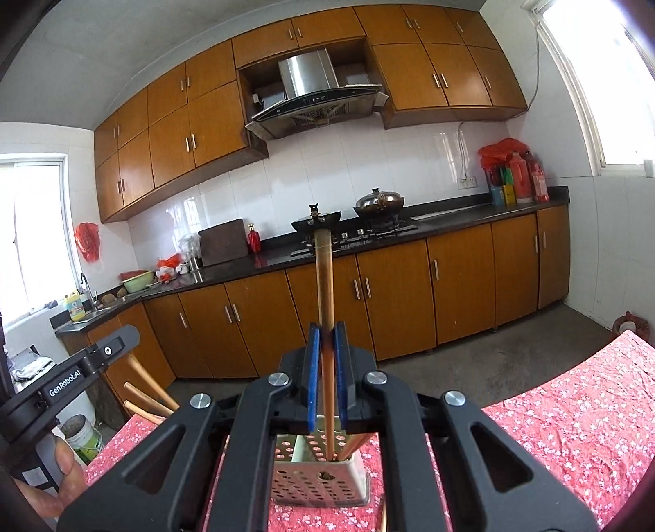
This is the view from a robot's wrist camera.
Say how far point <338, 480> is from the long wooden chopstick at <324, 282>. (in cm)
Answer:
24
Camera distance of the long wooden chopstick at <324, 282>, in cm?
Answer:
11
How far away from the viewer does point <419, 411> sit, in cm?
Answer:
6
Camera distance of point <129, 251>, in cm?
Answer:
202
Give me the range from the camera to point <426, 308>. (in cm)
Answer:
136
